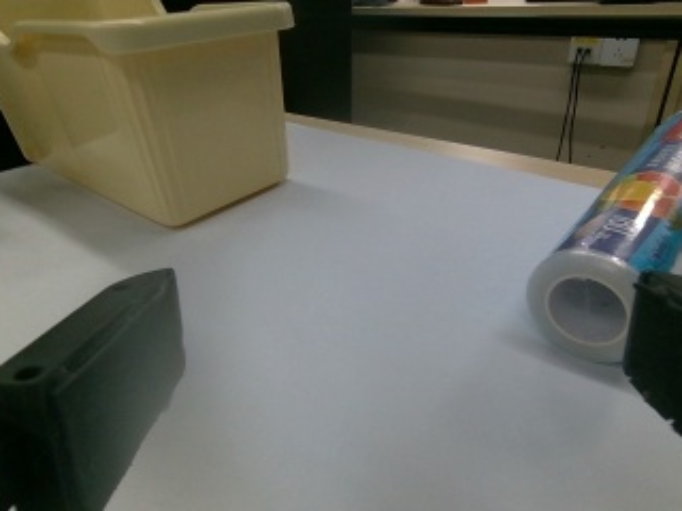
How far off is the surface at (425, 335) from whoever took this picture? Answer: About 25.3cm.
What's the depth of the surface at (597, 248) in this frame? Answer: Its depth is about 21.1cm.
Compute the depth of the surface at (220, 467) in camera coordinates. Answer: That's 19.5cm.
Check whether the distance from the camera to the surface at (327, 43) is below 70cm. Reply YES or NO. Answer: NO
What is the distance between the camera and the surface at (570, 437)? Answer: 19.1cm or so.
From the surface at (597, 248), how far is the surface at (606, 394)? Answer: Approximately 6.8cm.
